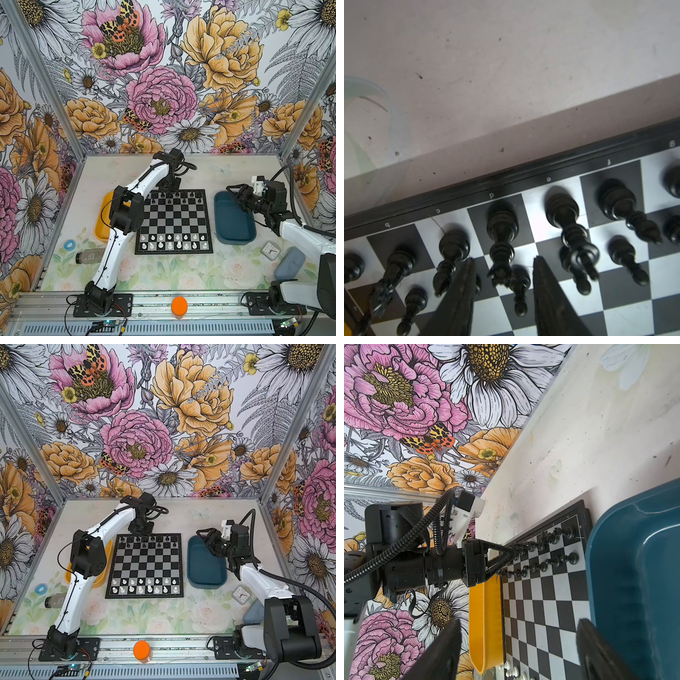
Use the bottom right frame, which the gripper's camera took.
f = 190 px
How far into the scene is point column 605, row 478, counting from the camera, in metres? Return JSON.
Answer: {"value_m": 0.250}
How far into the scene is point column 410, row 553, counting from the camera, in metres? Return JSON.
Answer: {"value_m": 0.291}
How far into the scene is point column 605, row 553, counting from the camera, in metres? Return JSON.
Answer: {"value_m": 0.182}
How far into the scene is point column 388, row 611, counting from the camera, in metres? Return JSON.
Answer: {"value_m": 0.694}
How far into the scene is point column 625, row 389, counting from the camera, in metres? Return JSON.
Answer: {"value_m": 0.239}
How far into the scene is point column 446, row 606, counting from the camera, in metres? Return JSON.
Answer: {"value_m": 0.773}
